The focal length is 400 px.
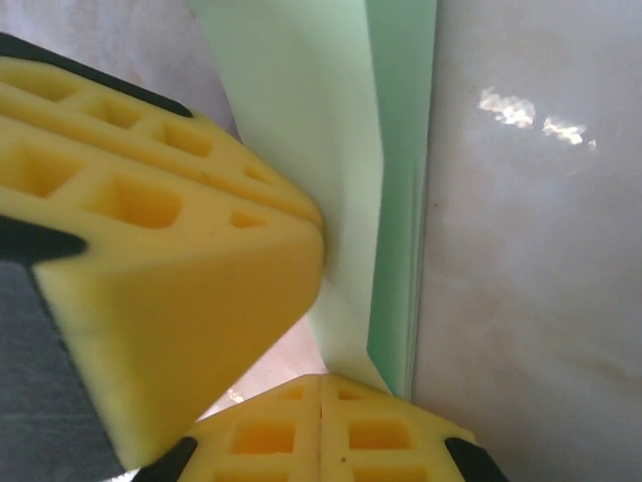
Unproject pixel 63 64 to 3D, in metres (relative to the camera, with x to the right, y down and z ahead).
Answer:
(-0.045, -0.032, 0.069)

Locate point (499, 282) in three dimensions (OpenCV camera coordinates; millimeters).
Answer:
(29, 6, 63)

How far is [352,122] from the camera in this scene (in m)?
0.072

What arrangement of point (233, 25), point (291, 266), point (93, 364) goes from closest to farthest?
point (93, 364) → point (291, 266) → point (233, 25)

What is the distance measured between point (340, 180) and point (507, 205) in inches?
1.19

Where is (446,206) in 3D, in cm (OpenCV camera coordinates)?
(2.1, -0.7, 6.6)

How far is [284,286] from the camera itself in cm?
6.2

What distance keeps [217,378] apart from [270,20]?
0.221 ft

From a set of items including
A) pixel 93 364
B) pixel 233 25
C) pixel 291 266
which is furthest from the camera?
pixel 233 25

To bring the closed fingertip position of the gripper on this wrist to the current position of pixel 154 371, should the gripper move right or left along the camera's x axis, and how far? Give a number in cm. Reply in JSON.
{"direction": "left", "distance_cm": 2.0}

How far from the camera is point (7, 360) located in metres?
0.036

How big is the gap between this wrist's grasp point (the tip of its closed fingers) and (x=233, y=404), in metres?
0.042

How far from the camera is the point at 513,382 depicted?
0.065 m

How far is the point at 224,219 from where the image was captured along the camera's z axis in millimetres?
54

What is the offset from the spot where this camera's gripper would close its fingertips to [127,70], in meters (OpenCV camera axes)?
(-0.062, -0.091, 0.031)

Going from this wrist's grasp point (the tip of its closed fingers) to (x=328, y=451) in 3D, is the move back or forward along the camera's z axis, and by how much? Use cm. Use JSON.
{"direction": "back", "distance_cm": 3.4}

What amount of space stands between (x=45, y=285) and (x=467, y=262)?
0.191ft

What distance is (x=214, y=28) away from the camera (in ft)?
0.289

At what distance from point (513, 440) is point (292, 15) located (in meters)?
0.086

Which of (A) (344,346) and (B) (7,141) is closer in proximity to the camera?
(B) (7,141)

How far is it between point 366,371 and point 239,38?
0.249ft

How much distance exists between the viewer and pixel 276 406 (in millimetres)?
74

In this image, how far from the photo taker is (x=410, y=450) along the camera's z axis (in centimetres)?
6.0

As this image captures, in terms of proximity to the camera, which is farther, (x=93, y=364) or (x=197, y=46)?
(x=197, y=46)

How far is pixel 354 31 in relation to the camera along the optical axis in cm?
6.7

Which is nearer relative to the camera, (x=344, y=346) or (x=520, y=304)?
(x=520, y=304)
